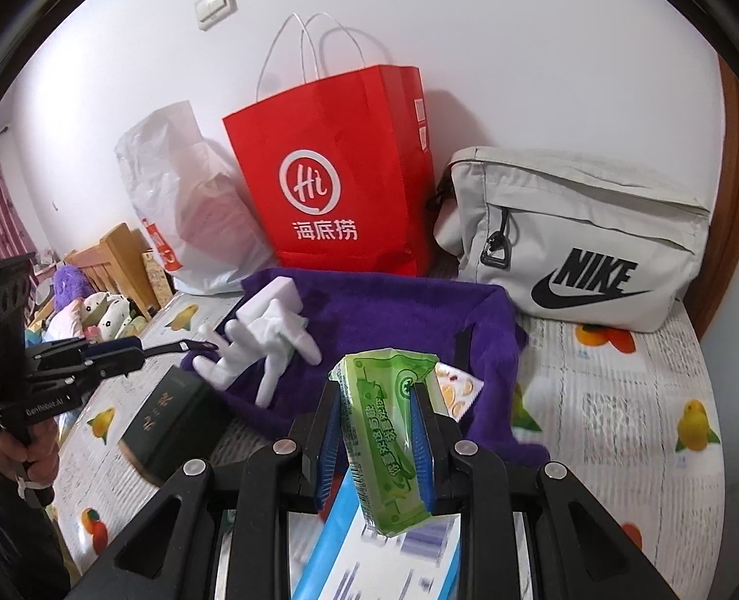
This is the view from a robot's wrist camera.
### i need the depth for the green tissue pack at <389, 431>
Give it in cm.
11.6

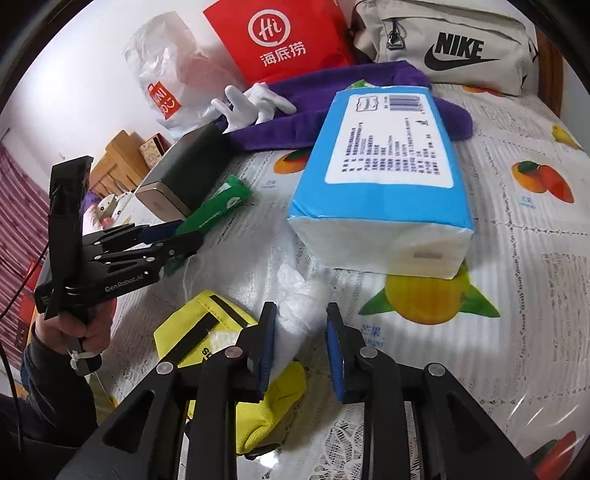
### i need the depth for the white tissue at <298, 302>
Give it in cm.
10.7

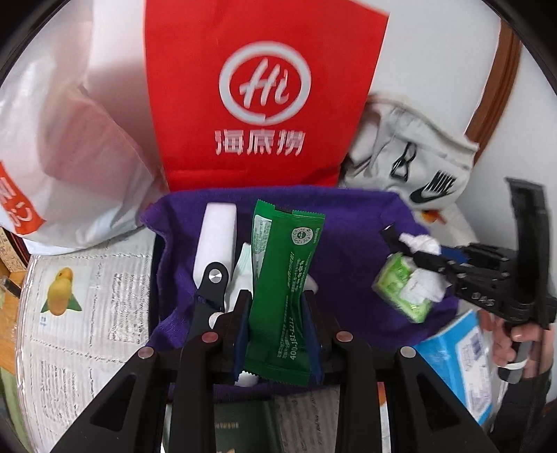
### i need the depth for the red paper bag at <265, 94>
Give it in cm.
16.5

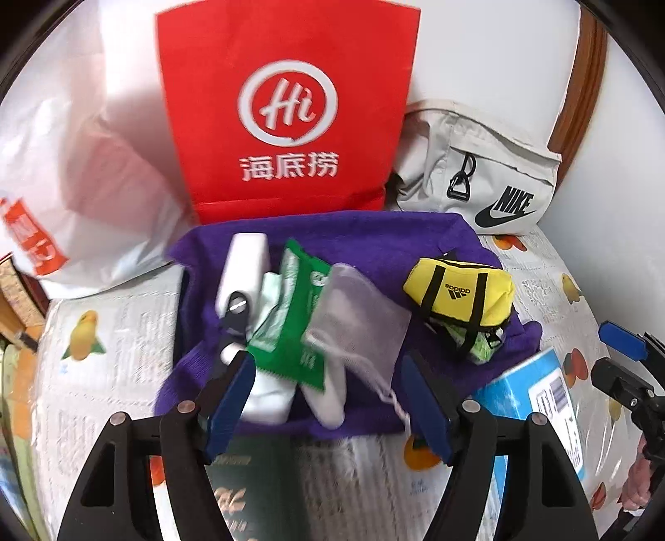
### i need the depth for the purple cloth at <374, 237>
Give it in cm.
29.7

